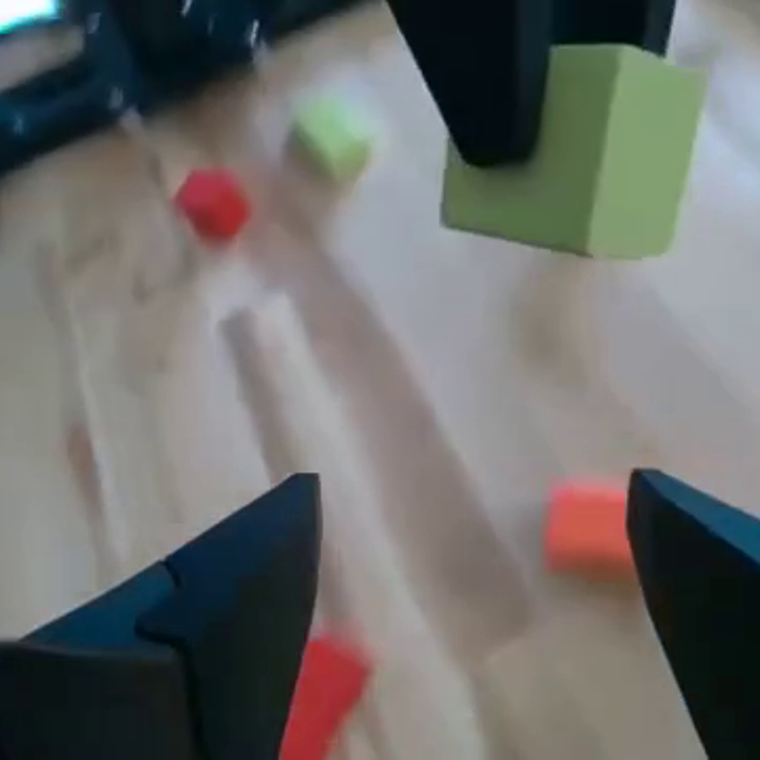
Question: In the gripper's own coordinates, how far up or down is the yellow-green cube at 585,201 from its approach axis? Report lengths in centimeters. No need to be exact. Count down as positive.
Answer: -4

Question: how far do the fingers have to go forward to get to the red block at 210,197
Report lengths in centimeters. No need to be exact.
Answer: 33

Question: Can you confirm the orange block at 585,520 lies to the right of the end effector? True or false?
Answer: true

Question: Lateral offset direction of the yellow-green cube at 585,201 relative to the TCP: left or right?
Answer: right

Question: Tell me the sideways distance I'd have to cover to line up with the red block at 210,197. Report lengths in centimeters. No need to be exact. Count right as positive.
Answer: -14

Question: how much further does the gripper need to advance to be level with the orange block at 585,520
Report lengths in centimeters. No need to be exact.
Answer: 14

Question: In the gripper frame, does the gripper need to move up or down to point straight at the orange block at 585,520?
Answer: down

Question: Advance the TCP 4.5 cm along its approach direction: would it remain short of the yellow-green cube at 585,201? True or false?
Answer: false

